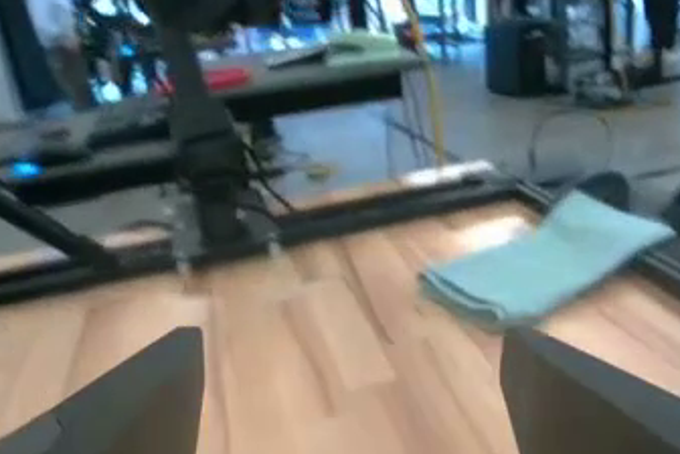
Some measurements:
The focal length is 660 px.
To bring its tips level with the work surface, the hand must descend 24.7 centimetres.
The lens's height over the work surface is 30.7 centimetres.
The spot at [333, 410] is 0.0 centimetres above the work surface.
